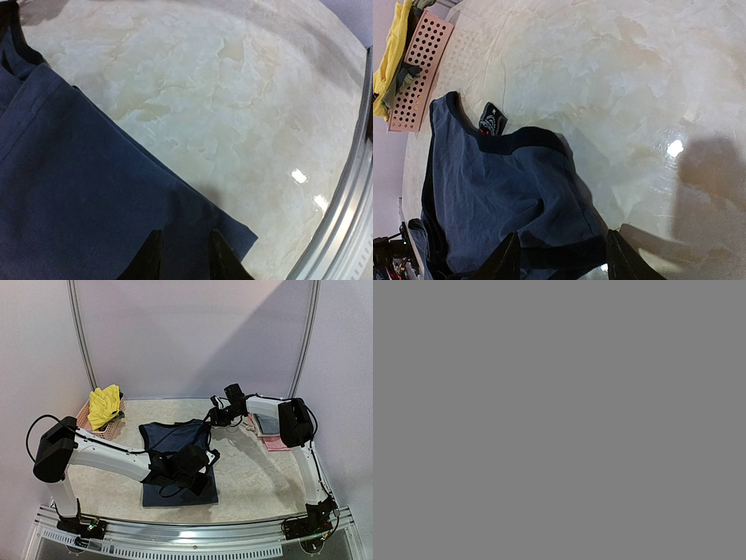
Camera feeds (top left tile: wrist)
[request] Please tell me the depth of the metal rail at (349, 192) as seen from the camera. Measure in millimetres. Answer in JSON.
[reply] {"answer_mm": 177}
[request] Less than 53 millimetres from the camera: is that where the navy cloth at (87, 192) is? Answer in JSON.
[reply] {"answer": false}
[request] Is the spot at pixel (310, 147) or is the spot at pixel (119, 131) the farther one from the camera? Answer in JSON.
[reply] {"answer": "spot at pixel (310, 147)"}
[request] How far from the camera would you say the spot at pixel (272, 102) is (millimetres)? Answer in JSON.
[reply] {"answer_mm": 186}
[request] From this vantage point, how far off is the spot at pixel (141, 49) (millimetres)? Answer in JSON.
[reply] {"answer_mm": 178}
